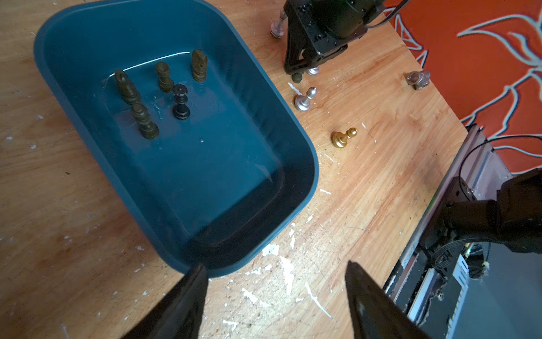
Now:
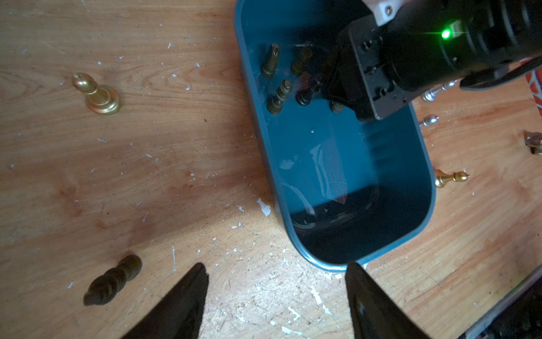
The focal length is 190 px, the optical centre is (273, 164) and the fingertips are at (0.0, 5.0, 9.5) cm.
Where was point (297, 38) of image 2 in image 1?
[152, 53]
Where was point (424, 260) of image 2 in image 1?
[347, 216]
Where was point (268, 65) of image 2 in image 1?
[124, 92]
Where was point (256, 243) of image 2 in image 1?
[169, 275]
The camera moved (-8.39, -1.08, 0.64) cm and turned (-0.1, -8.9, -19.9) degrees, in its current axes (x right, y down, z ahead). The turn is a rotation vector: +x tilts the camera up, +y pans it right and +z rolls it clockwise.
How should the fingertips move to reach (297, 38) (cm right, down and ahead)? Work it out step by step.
Match in image 1: (152, 53)
Lens distortion: small
Without the rotation = (152, 53) rotated by (0.1, 8.9, 19.9) degrees = (230, 32)
Shift in x = 230 - 297 = -67 px
Pixels from centre = 230 - 273 = -43 px
Depth = (focal length * move right - pixels from centre * move ahead) / shift = (190 * (-8.39) - (-43) * 0.64) / (-67) = (-1594.1 - (-27.52)) / (-67) = -1566.58 / (-67) = 23.4 cm
Right of the camera ~ 2.9 cm
Down from the camera ~ -14.6 cm
From the fingertips = (right, down, depth) - fingertips = (2.9, -14.6, 23.4) - (0.0, 5.0, 9.5) = (2.9, -19.6, 13.9) cm
If I closed now, would that point be between the fingertips? no
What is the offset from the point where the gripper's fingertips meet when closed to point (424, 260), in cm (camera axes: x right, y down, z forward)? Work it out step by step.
Match in image 1: (347, 216)
Lens distortion: small
Without the rotation = (347, 216) rotated by (0.1, 8.9, 19.9) degrees = (358, 248)
Shift in x = 358 - 424 = -66 px
Pixels from centre = 358 - 273 = 85 px
Depth = (focal length * move right - pixels from centre * move ahead) / shift = (190 * (-8.39) - 85 * 0.64) / (-66) = (-1594.1 - 54.4) / (-66) = -1648.5 / (-66) = 25.0 cm
Right of the camera ~ 20.0 cm
Down from the camera ~ 11.9 cm
From the fingertips = (right, down, depth) - fingertips = (20.0, 11.9, 25.0) - (0.0, 5.0, 9.5) = (20.0, 6.9, 15.5) cm
If I closed now, would that point be between the fingertips? no
